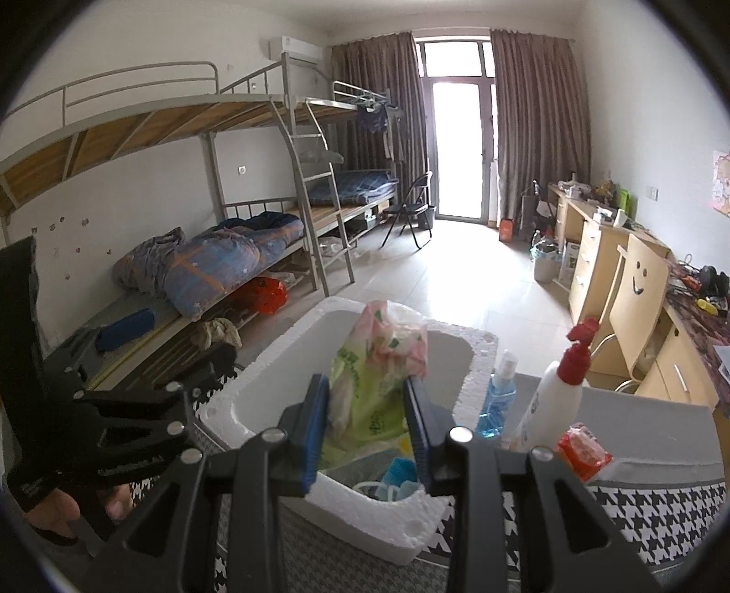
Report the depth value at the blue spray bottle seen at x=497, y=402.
around 25.8 cm

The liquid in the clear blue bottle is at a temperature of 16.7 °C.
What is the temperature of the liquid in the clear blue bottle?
The liquid is at 16.7 °C.

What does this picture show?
A black gripper holds a crinkled plastic item over an open white box in a dormitory-style room with bunk beds and desks.

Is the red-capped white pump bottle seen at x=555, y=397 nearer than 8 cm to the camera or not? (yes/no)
no

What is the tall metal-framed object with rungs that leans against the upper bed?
It is a bunk bed ladder.

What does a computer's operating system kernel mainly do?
It manages hardware resources such as memory and processor time for running programs.

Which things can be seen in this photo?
Bunk beds, a ladder, curtains, chairs, desks, bottles, a foam box, a gripper

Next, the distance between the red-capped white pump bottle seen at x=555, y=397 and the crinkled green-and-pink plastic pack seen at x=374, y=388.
around 17.5 cm

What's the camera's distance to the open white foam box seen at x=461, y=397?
around 16.9 cm

